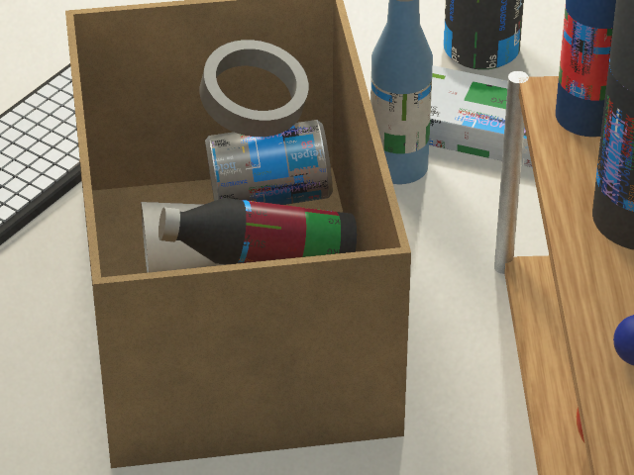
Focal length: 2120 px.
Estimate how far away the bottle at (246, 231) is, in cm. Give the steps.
Actual size ≈ 17.7 cm
Edges: (158, 231), (356, 231)
Size in the image = 356 - 158 = 198 px
Depth = focal length × actual size / size in the image = 2120 × 17.7 / 198 = 189.5 cm
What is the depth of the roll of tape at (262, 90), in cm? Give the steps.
Actual size ≈ 9.6 cm
Edges: (202, 75), (304, 101)
Size in the image = √((304 - 202)² + (101 - 75)²) = 105 px
Depth = focal length × actual size / size in the image = 2120 × 9.6 / 105 = 193.8 cm
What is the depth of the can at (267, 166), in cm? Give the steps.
Actual size ≈ 11.0 cm
Edges: (210, 175), (328, 158)
Size in the image = √((328 - 210)² + (175 - 158)²) = 119 px
Depth = focal length × actual size / size in the image = 2120 × 11.0 / 119 = 196.0 cm
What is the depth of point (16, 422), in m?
1.895
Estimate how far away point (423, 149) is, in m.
2.124
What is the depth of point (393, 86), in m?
2.058
